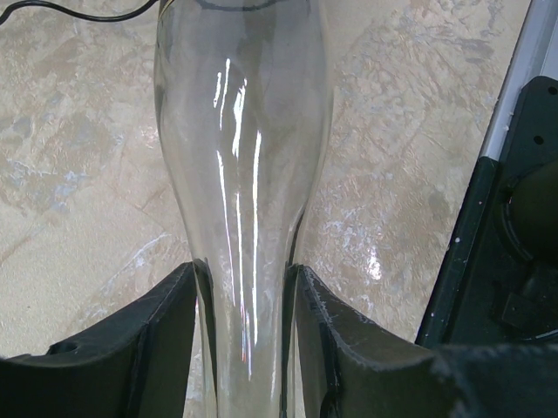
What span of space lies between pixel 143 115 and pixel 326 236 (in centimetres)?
14.2

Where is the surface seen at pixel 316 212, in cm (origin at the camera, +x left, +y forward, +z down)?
(-2.3, 23.2, 0.2)

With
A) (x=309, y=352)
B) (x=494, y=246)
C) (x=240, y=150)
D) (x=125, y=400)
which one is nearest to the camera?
(x=125, y=400)

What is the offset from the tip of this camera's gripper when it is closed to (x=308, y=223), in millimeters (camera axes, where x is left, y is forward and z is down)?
(-31, 82, -17)

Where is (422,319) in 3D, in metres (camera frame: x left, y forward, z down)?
(-0.084, 0.220, 0.064)

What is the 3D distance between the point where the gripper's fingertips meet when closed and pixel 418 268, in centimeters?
12.4

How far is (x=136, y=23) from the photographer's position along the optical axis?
264 millimetres

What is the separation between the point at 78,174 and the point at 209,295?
15.3 cm

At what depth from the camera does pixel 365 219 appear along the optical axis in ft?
0.763

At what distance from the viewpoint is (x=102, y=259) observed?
0.705 ft

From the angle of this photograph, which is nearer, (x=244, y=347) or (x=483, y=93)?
(x=244, y=347)

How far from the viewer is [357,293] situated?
0.219 meters

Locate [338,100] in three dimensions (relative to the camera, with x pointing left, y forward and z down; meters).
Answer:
(-0.040, 0.256, -0.073)

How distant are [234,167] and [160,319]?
0.060m

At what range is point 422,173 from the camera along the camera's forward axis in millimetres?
244

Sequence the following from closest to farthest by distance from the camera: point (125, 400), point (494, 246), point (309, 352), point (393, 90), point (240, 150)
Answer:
point (125, 400)
point (309, 352)
point (240, 150)
point (494, 246)
point (393, 90)

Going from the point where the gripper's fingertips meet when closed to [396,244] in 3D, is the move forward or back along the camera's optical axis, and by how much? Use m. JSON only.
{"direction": "forward", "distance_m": 0.082}

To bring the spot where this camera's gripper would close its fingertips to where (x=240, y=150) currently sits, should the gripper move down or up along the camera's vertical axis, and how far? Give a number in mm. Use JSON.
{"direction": "up", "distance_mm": 47}

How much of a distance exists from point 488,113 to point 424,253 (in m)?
0.113

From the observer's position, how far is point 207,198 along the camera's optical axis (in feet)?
0.433

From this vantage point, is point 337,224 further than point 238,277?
Yes

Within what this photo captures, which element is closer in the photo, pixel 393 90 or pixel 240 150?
pixel 240 150

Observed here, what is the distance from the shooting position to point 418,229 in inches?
9.17

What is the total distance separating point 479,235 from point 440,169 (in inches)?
1.90

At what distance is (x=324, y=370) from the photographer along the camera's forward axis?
0.083 metres

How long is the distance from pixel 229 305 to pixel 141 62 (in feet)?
0.667

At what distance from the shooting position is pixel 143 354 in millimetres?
81
